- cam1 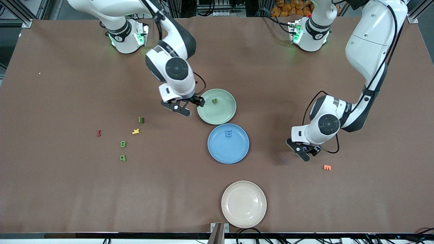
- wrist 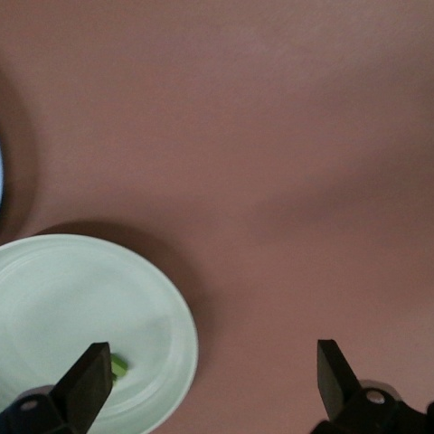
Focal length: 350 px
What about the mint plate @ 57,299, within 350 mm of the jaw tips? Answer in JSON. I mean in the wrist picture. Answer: {"result": true}
